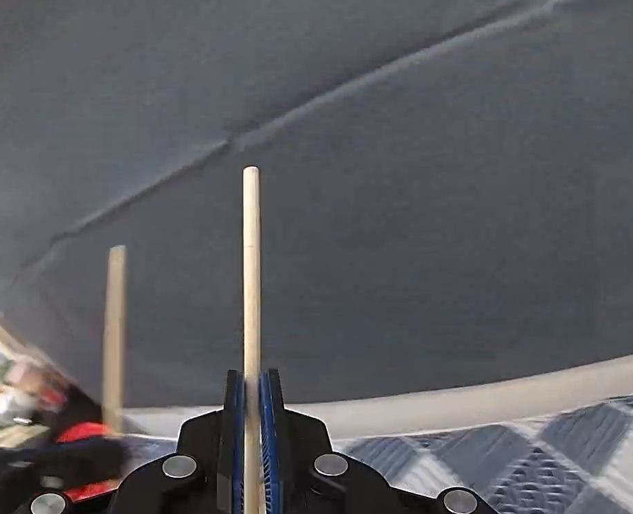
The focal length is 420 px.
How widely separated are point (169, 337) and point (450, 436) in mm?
317

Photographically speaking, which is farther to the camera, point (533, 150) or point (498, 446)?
point (498, 446)

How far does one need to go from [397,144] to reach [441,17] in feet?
0.260

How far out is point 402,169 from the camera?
247 mm

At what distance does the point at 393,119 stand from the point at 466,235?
3.67 inches

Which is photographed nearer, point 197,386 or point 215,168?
point 215,168

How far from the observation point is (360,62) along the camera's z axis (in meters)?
0.210

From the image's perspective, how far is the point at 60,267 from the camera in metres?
0.404

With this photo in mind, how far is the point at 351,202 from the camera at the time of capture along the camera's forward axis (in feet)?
0.894

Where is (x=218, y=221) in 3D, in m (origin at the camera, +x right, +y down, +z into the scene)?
(-0.072, -0.027, 0.309)

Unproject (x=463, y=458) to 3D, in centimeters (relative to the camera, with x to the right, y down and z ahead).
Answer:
(14.3, 18.1, 34.5)

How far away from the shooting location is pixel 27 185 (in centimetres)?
32.9

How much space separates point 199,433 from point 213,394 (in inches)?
18.26

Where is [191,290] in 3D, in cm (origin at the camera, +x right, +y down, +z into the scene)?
(-11.4, 3.1, 37.3)

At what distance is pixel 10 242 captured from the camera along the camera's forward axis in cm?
40.0

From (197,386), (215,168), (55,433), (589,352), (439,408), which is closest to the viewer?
(215,168)

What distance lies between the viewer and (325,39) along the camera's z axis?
20.5 cm

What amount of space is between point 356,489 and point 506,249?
23.6 centimetres

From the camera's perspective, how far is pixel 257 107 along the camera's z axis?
0.241 metres

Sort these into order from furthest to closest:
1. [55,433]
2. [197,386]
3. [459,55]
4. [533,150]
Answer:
[55,433], [197,386], [533,150], [459,55]

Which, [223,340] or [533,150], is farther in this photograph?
[223,340]

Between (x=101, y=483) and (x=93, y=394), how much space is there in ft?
2.088

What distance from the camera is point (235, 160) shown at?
0.268 m
